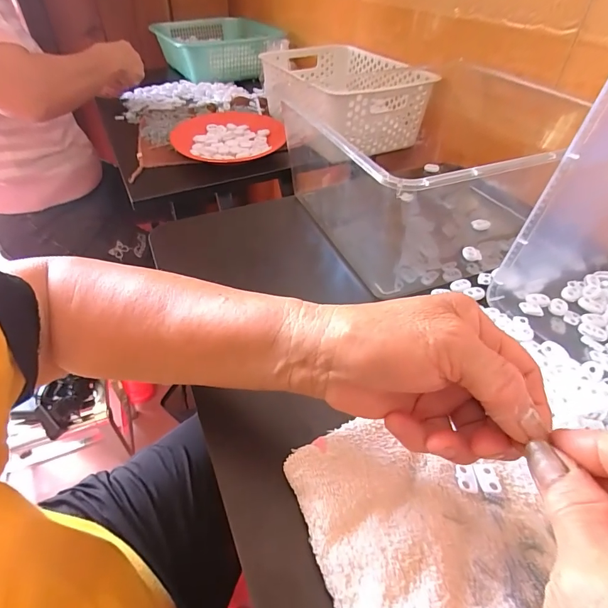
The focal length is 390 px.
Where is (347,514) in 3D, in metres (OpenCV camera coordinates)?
(0.025, 0.125, 0.238)

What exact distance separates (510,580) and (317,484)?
0.369 ft

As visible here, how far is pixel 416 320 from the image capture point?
0.645 ft

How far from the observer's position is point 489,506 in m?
0.252

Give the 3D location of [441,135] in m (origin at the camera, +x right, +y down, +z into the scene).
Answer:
(0.224, -0.277, 0.637)

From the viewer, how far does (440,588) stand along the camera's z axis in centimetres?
21.5

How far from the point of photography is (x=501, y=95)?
0.553 metres

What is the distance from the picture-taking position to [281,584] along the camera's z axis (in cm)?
23.3

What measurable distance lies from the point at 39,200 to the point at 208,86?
1.484 feet

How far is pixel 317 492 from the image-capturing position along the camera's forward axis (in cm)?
24.6

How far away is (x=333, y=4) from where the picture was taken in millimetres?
896

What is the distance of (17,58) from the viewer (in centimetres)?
49.6

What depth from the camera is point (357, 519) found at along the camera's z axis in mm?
238

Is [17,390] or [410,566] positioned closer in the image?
[410,566]

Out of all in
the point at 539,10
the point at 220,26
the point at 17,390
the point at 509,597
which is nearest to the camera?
the point at 509,597

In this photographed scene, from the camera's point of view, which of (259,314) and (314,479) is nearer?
(259,314)

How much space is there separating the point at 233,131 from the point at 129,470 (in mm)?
559

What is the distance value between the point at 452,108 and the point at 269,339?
565 millimetres

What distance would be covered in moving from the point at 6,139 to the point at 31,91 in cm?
20.1

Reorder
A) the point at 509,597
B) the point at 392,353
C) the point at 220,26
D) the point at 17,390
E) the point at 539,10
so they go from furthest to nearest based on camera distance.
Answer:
the point at 220,26 > the point at 539,10 > the point at 17,390 > the point at 509,597 > the point at 392,353

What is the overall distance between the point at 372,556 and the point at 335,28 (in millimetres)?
1176

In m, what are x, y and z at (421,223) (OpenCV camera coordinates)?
(0.150, -0.104, 0.502)

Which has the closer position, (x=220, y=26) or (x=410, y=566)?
(x=410, y=566)
